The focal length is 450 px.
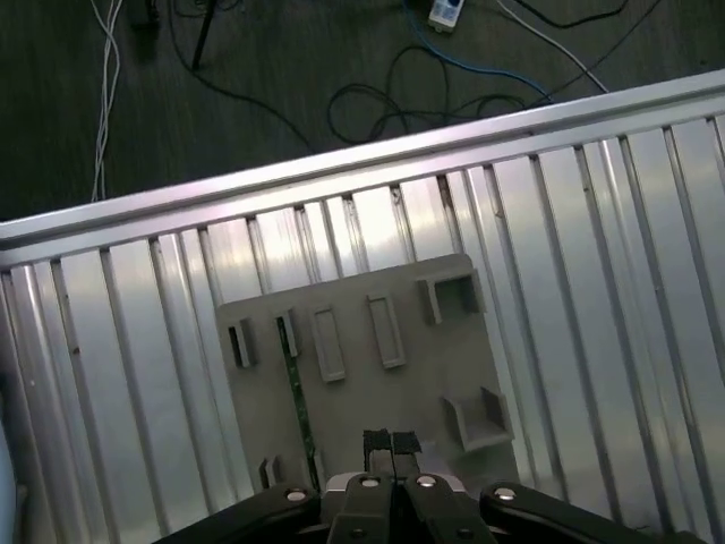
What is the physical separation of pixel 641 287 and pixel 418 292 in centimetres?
18.9

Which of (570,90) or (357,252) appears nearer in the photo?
(357,252)

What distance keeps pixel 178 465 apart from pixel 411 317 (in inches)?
8.56

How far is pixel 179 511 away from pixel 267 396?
11.6cm

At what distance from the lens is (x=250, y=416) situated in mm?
349

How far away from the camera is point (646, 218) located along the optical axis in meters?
0.38

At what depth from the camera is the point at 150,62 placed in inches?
46.95

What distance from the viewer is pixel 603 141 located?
0.37 metres

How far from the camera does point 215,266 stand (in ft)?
1.18

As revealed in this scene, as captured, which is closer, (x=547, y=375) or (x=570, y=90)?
(x=547, y=375)

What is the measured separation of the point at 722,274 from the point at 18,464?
589 millimetres

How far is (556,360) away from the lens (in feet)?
1.20

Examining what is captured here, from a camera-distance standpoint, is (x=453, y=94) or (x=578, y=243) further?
(x=453, y=94)

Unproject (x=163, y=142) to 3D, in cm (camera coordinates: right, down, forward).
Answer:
(-52.4, -36.3, 118.6)

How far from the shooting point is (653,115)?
0.37 meters

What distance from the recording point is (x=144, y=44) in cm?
119.3

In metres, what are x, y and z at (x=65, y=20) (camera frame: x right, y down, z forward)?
(-0.792, -0.691, 1.190)
